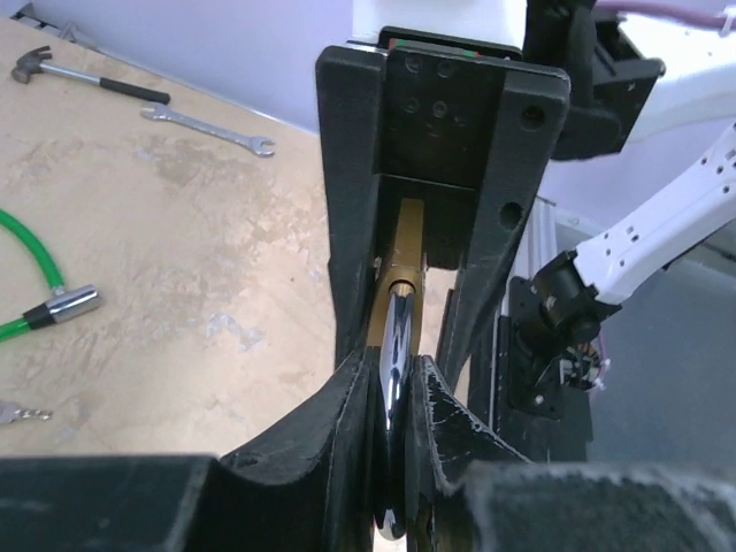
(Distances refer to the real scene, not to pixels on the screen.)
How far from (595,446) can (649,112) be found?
0.420m

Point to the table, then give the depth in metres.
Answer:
(190, 230), 0.585 metres

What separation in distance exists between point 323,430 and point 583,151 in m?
0.246

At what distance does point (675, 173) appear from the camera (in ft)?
2.328

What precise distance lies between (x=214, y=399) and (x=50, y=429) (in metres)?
0.127

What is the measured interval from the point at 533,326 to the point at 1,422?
52.4cm

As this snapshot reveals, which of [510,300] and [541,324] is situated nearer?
[541,324]

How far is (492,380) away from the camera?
575 millimetres

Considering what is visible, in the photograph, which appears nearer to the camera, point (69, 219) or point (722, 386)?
point (69, 219)

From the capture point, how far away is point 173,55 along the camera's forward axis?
0.761 meters

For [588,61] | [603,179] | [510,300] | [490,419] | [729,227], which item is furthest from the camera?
[729,227]

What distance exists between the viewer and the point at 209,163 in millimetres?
654

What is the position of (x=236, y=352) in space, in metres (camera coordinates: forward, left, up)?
(0.514, 0.131, -0.077)

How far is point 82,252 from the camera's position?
53.3 cm

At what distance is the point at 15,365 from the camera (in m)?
0.454

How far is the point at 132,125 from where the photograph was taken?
0.655m

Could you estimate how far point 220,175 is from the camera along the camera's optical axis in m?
0.647

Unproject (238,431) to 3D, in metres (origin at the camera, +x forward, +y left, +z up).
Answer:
(0.469, 0.117, -0.143)

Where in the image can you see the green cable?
(25,238)
